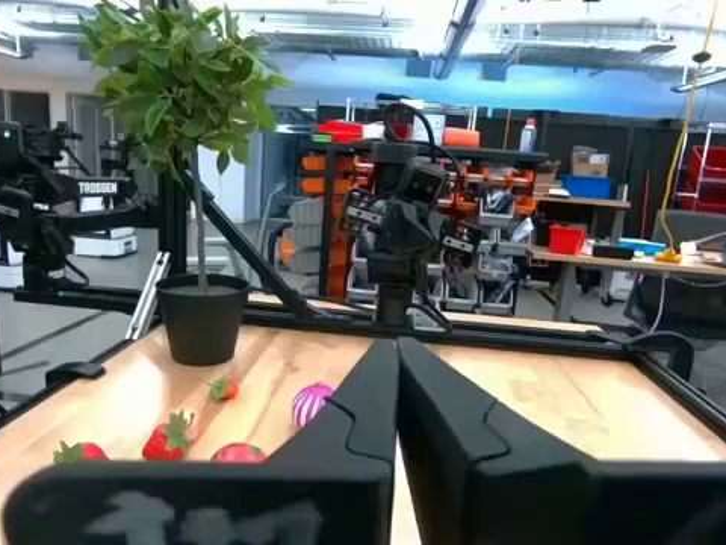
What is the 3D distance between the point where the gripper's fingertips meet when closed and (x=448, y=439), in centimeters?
4.4

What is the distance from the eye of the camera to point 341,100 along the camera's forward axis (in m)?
4.887

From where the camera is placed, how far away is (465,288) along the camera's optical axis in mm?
2337

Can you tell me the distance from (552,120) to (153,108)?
4401 mm

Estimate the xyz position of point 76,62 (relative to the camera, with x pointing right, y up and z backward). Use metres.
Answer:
(-2.782, 2.031, -4.609)

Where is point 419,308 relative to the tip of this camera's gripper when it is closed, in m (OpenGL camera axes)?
(0.084, -0.039, -0.687)

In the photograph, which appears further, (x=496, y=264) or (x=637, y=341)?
(x=496, y=264)

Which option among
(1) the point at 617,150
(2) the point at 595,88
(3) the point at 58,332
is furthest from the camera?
(2) the point at 595,88

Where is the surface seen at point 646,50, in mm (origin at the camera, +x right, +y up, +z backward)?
(2547, 1994, -4473)

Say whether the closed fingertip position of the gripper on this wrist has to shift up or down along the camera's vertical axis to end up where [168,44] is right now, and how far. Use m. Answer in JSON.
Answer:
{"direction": "up", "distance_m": 0.249}

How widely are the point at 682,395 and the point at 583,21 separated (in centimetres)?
468.0

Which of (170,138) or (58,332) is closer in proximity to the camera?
(170,138)

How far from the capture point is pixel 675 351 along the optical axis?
0.724 m

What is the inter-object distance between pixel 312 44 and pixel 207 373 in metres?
4.802

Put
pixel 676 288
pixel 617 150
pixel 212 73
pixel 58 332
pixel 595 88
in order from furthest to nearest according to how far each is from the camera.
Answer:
pixel 595 88, pixel 617 150, pixel 58 332, pixel 676 288, pixel 212 73

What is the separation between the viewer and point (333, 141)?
103.97 inches

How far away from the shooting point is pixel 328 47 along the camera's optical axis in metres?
4.769

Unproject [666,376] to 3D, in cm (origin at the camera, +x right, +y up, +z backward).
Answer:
(39.1, -13.4, -64.2)

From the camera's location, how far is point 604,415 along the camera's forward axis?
559mm

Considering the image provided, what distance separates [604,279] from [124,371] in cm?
443.2

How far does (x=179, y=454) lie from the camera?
1.339 ft

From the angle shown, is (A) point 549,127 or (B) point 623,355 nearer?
(B) point 623,355

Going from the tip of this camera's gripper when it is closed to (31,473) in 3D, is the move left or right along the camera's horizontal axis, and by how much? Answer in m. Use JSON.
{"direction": "left", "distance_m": 0.275}

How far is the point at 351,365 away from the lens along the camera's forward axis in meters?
0.651

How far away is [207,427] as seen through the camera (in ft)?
1.550

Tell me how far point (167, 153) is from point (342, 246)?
2175mm

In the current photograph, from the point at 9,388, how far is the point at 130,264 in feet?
6.815
